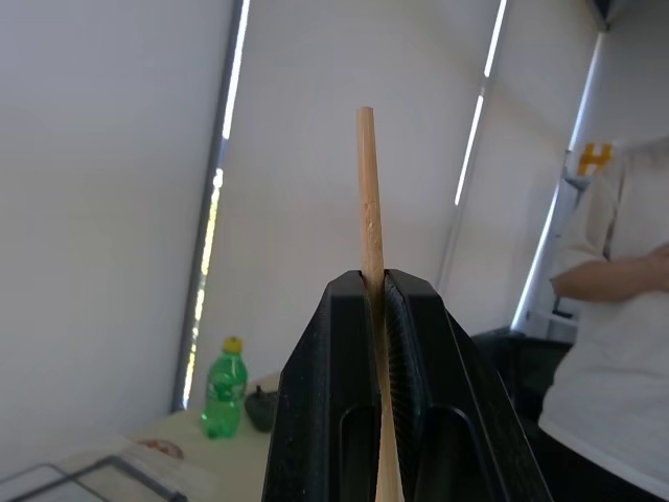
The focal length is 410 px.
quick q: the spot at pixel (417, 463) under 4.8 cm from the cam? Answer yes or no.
no
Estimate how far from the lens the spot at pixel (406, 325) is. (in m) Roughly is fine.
Roughly 0.07 m from the viewpoint.
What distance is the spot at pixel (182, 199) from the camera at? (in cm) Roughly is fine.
Estimated at 90 cm.
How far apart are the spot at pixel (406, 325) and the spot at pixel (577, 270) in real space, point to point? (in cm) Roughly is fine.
I'd say 98 cm.
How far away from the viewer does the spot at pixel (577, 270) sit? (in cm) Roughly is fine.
90 cm.
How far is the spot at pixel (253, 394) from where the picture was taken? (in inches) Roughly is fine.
It's 29 in away.
